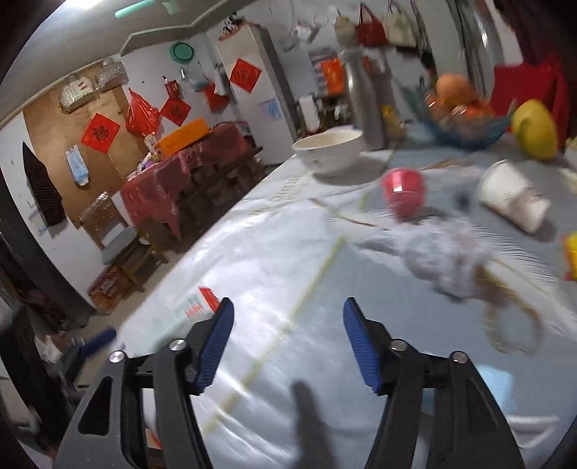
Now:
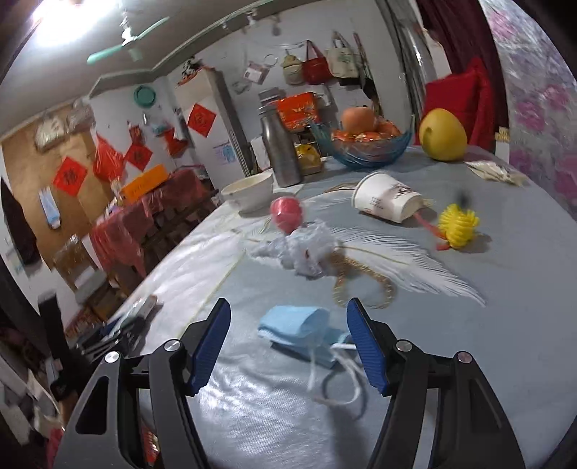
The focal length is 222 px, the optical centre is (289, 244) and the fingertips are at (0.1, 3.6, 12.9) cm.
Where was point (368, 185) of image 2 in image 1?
[499, 176]
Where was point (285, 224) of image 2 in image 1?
[403, 205]
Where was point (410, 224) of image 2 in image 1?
[538, 236]
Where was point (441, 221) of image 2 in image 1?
[571, 246]
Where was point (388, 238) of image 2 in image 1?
[524, 252]
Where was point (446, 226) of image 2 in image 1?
[573, 253]
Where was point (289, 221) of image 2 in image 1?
[409, 202]
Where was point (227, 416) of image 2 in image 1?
out of view
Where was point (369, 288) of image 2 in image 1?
[519, 325]
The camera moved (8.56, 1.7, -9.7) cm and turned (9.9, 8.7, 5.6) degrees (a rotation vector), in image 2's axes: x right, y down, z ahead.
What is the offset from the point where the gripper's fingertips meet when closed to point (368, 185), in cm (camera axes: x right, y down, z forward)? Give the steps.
In image 1: (499, 176)
Lens distortion: too large to triangulate
Depth by eye ~ 28.9 cm
Right of the camera ~ 10.9 cm
Down from the camera ~ -8.3 cm
From the fingertips = (right, down, depth) - fingertips = (10.9, -8.3, 28.9) - (0.1, 3.6, 12.9) = (10.8, -11.9, 16.0) cm
Between the fingers? no
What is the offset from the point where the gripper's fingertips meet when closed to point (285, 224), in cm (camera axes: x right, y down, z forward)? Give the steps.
In image 1: (403, 205)
Lens distortion: too large to triangulate
Depth by eye ~ 31.0 cm
Right of the camera ~ -0.7 cm
Down from the camera ~ -2.9 cm
From the fingertips = (right, down, depth) - fingertips = (-0.7, -2.9, 31.0) - (0.1, 3.6, 12.9) = (-0.8, -6.5, 18.1) cm
Between the fingers? no
